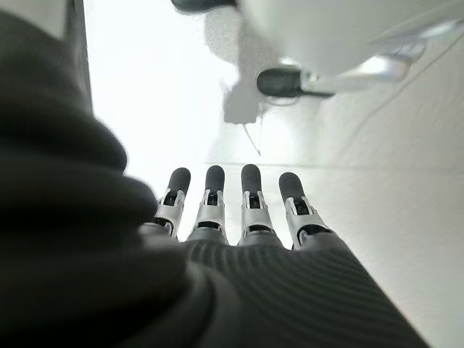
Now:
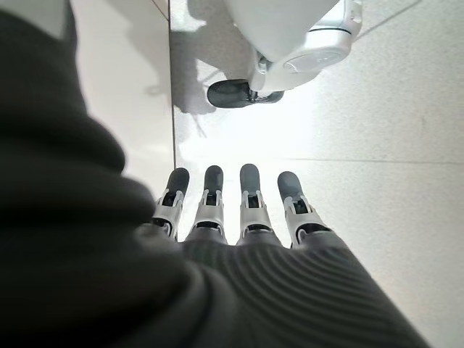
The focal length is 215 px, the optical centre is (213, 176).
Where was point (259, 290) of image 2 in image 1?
on the gripper
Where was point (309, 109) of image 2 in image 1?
[215, 116]
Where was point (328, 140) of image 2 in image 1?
[235, 144]
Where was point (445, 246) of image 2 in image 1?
[376, 250]
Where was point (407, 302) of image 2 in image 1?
hidden
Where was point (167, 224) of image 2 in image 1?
on the gripper
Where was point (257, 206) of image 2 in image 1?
on the gripper
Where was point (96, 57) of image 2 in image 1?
out of view
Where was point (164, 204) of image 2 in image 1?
on the gripper
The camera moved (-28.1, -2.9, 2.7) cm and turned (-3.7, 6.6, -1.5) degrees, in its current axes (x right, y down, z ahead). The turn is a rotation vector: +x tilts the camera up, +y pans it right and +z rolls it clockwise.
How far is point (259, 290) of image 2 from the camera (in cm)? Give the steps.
Same point in image 1: it moves with the camera, so can't triangulate
Depth by eye: about 5.7 cm
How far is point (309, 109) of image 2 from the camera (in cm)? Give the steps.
Same point in image 1: (215, 116)
Lens distortion: small
Without the rotation = (215, 116) rotated by (3.7, -6.6, 1.5) degrees = (192, 100)
Disparity in x = 192 - 309 = -117 px
Pixels from centre = 192 - 213 = -21 px
Depth = (focal length * move right - pixels from centre * move ahead) / disparity = (215 * (-28.1) - (-21) * 2.7) / (-117) = (-6041.5 - (-56.7)) / (-117) = -5984.8 / (-117) = 51.2 cm
